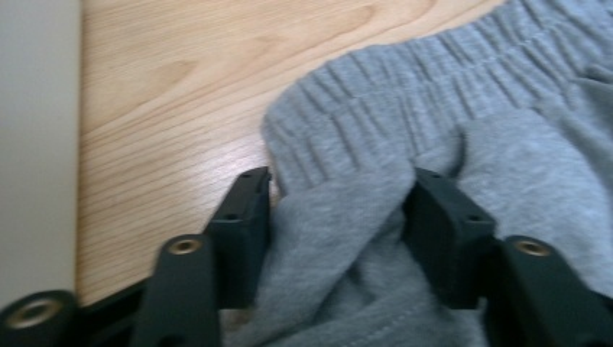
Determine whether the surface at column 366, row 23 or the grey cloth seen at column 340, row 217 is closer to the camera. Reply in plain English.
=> the grey cloth seen at column 340, row 217
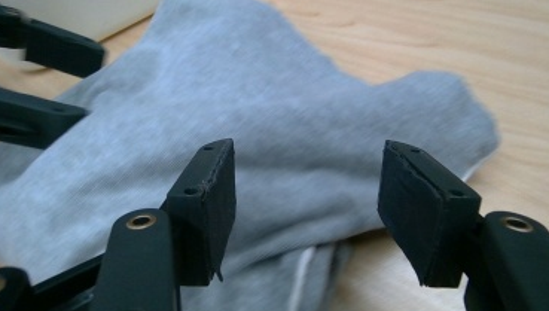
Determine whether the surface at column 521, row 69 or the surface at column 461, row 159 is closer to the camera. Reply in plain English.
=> the surface at column 461, row 159
